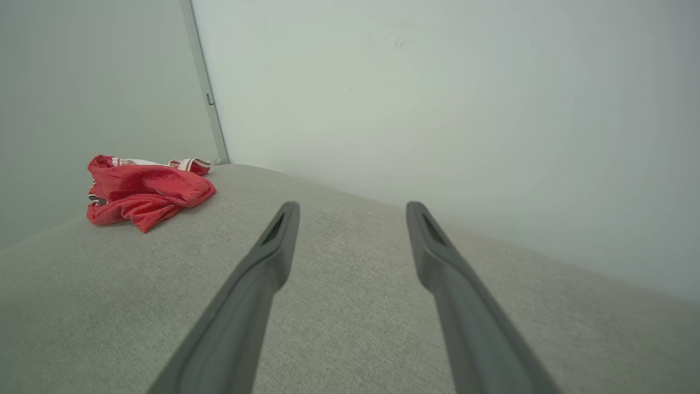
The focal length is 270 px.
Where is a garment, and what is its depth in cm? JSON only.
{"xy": [145, 189], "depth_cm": 40.6}
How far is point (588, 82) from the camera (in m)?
0.379
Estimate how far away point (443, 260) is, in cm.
7.7
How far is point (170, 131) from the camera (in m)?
0.816
